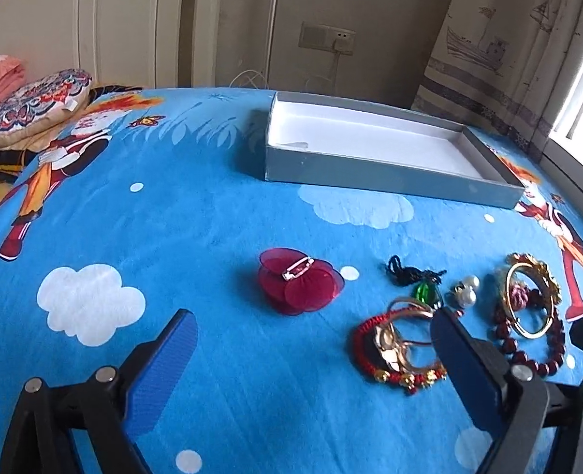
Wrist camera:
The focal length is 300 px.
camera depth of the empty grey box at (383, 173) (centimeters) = 25
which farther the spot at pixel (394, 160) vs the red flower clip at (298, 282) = spot at pixel (394, 160)
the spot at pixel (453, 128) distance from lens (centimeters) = 38
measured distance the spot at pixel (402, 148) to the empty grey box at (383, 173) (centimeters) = 12
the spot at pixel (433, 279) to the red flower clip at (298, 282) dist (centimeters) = 10
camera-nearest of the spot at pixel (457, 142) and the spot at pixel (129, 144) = spot at pixel (129, 144)
